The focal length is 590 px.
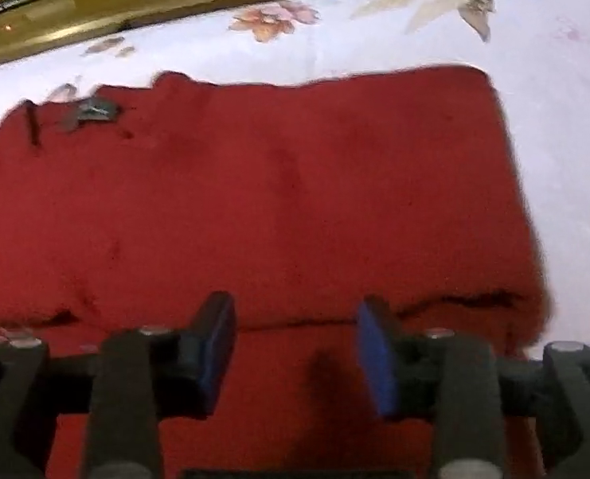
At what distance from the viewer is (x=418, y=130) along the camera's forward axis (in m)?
0.272

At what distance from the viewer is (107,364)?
0.086 metres

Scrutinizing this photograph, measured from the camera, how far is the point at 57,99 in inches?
15.73

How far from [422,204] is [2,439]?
7.79 inches

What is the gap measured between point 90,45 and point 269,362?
0.371 metres

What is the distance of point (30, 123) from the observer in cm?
36.7

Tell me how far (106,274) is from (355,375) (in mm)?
121

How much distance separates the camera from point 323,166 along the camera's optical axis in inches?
10.51

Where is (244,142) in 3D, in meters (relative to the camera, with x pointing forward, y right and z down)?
(0.295, -0.026, -0.049)

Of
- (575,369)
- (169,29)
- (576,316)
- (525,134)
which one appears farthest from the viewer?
(169,29)

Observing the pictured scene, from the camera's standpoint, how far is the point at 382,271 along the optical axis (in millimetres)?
217

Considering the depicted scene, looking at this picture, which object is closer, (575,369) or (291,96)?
(575,369)

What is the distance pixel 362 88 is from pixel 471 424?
0.845ft

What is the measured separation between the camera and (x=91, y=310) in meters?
0.234

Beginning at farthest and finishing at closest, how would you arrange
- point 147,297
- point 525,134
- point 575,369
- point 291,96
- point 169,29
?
point 169,29, point 291,96, point 525,134, point 147,297, point 575,369

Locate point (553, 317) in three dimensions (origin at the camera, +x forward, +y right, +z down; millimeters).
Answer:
(190, 90, 29)

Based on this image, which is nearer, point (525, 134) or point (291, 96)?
point (525, 134)

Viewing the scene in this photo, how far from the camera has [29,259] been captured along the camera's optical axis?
0.871 feet

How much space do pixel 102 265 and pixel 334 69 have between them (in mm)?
187

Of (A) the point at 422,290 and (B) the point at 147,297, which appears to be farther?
(B) the point at 147,297

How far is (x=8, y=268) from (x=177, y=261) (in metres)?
0.093

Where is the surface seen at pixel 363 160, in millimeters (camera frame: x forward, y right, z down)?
(265, 31, -36)

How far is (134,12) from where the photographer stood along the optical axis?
2.454 feet
